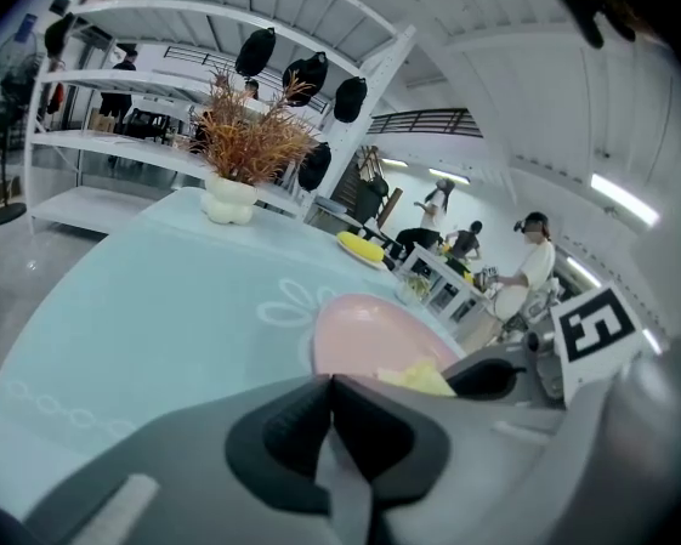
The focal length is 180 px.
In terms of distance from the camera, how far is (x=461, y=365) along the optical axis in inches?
6.39

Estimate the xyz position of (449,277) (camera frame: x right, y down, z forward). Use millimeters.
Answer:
(756, 27, 1176)

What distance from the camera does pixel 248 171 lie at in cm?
26.3

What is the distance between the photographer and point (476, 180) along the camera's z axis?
3606 mm

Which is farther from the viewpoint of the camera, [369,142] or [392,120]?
[369,142]

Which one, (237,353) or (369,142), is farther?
(369,142)

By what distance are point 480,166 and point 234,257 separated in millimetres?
4866

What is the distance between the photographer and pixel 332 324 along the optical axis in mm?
204

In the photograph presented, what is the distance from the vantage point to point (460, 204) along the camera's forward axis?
152.59 inches

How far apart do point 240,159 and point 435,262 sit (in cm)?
133.4

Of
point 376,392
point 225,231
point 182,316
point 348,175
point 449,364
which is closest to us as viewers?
point 376,392

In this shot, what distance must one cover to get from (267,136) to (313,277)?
0.232 metres

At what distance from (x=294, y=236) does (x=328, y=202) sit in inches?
29.88

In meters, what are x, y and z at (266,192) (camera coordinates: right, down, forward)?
(-0.415, -0.463, 0.954)

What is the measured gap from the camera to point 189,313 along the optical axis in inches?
5.15

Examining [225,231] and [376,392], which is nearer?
[376,392]

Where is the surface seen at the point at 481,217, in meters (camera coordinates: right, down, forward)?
(3.133, -1.243, 3.502)

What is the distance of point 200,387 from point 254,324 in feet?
0.257

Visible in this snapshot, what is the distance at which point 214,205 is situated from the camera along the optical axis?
272 millimetres

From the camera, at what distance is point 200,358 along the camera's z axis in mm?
107

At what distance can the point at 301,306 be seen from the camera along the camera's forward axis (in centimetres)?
22.6

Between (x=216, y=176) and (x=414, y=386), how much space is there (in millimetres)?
404

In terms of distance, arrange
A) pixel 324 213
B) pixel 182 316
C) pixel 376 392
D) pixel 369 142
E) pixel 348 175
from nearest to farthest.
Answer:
pixel 376 392 → pixel 182 316 → pixel 324 213 → pixel 348 175 → pixel 369 142
